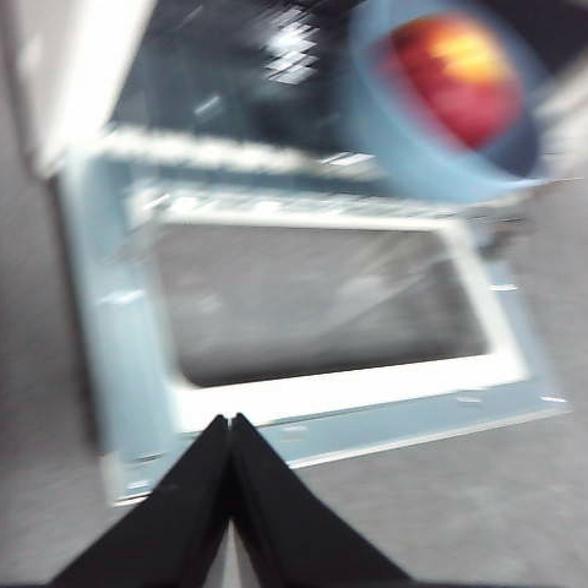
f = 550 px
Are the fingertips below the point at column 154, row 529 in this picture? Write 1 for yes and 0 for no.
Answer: 0
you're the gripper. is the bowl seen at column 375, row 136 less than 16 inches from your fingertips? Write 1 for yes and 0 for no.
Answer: 1
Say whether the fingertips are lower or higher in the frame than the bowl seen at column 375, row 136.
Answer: lower
